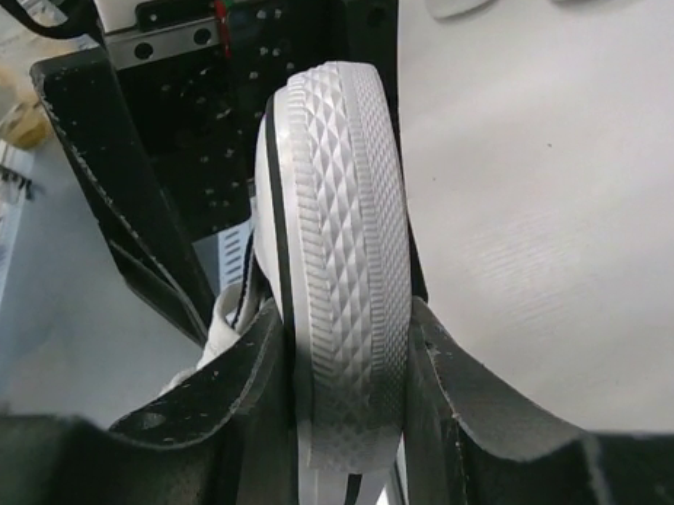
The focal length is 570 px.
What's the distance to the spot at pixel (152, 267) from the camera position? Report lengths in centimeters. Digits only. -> 21
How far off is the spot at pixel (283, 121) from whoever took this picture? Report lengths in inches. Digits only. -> 5
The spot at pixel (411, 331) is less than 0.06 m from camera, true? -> nope
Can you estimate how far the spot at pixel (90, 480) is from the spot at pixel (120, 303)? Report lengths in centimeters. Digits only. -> 62
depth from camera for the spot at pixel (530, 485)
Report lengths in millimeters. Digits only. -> 44
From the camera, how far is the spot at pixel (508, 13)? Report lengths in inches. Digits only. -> 21
